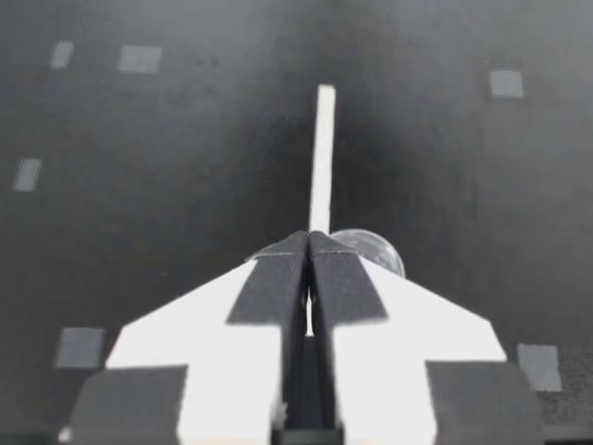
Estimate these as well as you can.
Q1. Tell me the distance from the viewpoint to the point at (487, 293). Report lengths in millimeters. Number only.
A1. 293

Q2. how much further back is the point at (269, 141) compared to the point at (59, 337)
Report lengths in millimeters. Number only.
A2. 48

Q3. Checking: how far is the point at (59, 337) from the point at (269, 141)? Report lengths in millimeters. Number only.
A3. 145

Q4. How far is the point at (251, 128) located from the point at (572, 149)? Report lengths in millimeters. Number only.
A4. 179

